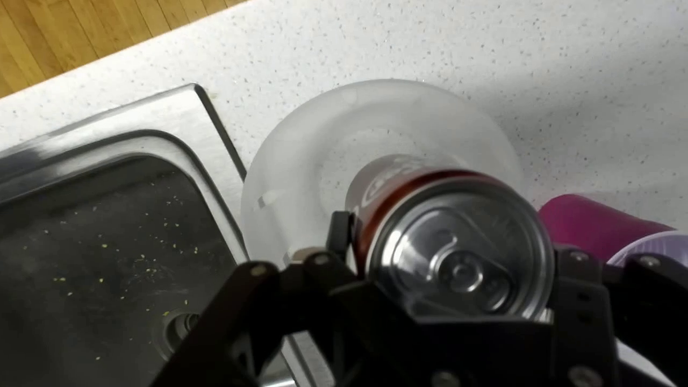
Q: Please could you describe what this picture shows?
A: A robot gripper is at a drink can above a translucent round item on a speckled white counter, next to a metal sink.
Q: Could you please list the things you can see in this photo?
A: There is a drink can, a black gripper, a translucent round plate-like item, a metal sink, a pink cup-like object, a speckled countertop and a wooden floor.
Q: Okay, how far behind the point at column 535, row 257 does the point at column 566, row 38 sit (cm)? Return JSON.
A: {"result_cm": 19.1}
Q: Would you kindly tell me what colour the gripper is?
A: Mostly black.
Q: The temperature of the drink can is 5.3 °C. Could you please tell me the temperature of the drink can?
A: The temperature of the drink can is 5.3 °C.
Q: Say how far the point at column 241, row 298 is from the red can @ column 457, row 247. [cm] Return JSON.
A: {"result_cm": 6.3}
